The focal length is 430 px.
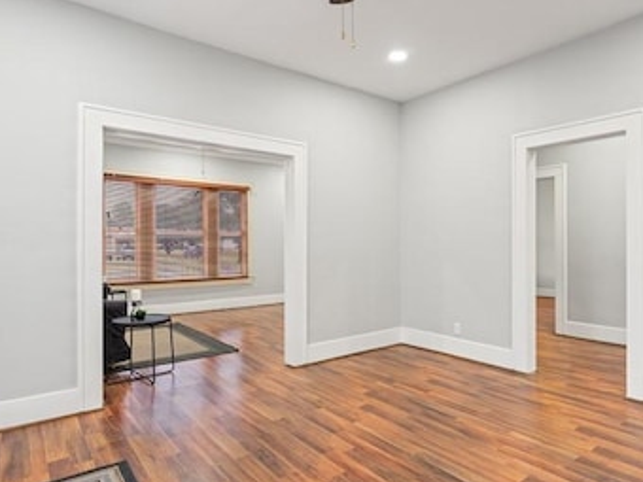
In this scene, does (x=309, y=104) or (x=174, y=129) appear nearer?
(x=174, y=129)

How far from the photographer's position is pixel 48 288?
10.6 ft

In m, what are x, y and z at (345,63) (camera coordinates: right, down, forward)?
(0.28, -1.62, 3.98)

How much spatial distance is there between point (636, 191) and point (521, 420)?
184 cm

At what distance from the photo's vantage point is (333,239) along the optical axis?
176 inches

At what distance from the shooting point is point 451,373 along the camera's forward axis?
373 cm

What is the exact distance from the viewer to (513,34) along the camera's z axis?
3.24 meters

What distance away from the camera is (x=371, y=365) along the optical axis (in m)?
4.09

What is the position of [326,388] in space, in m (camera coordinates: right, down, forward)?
(0.09, 1.21, 3.53)

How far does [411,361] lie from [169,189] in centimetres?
547

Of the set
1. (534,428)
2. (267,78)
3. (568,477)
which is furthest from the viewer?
(267,78)

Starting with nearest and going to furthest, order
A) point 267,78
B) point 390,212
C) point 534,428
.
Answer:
point 534,428 < point 267,78 < point 390,212

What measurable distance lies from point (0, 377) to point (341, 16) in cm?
328

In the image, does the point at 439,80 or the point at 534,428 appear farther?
the point at 439,80

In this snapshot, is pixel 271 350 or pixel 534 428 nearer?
pixel 534 428

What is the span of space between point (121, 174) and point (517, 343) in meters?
6.44

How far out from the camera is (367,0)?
9.65ft

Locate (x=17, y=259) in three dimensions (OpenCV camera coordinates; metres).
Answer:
(-1.88, 0.13, 3.16)

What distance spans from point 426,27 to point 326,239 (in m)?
2.14

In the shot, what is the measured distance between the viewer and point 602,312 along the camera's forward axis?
15.3 ft

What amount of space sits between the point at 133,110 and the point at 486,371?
361cm

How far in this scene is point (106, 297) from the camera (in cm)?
513

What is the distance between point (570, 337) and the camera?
16.2ft
